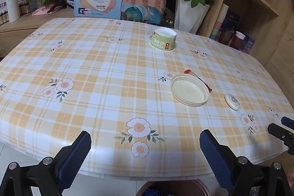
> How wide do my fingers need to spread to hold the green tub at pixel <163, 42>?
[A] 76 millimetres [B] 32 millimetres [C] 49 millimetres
[A]
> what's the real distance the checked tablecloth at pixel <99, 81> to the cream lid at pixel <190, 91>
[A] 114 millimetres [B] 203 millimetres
[B]
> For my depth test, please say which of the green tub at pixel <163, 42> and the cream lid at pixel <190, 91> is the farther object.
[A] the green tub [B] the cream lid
[A]
